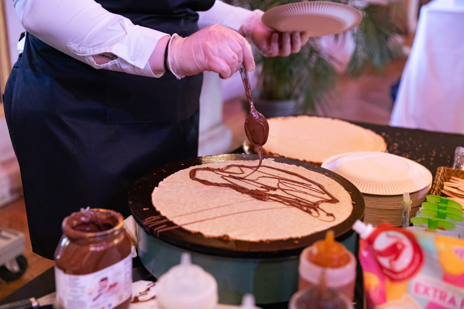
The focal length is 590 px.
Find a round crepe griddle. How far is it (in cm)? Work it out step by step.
Pixel: (228, 244)
Edges: (130, 207), (360, 218)
Apparent size = sqrt((360 - 130)^2 + (218 - 207)^2) = 230 px
Real size: about 37.4 cm
Distance = focal length * real size / apparent size = 590 * 37.4 / 230 = 95.9 cm
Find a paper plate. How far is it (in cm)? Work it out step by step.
Pixel: (380, 172)
Edges: (323, 163), (431, 181)
Apparent size = sqrt((431 - 323)^2 + (181 - 163)^2) = 109 px
Real size: about 22.5 cm
Distance = focal length * real size / apparent size = 590 * 22.5 / 109 = 121.8 cm
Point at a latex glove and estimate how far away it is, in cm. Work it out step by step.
Pixel: (209, 52)
Edges: (167, 55), (251, 50)
Apparent size = sqrt((251 - 167)^2 + (55 - 50)^2) = 84 px
Real size: about 16.2 cm
Distance = focal length * real size / apparent size = 590 * 16.2 / 84 = 113.8 cm
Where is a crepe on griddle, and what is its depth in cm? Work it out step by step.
Pixel: (245, 207)
Edges: (151, 199), (350, 210)
Apparent size = sqrt((350 - 151)^2 + (210 - 199)^2) = 199 px
Real size: about 35.3 cm
Distance = focal length * real size / apparent size = 590 * 35.3 / 199 = 104.7 cm
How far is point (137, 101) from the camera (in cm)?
131.8
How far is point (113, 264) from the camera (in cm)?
85.5
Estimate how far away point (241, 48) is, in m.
1.141
